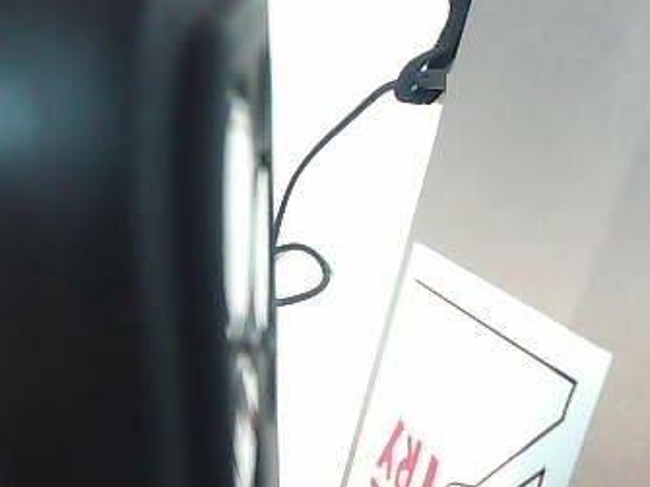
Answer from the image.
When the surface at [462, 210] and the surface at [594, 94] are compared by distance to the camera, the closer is the surface at [594, 94].
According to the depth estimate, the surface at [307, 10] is 49.0cm from the camera.
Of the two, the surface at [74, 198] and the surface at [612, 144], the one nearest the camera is the surface at [74, 198].
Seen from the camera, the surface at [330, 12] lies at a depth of 44.7cm.
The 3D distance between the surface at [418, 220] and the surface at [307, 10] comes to 27.7cm.
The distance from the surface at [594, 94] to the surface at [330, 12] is 28.8cm.
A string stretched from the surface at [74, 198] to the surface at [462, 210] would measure 17.0cm.
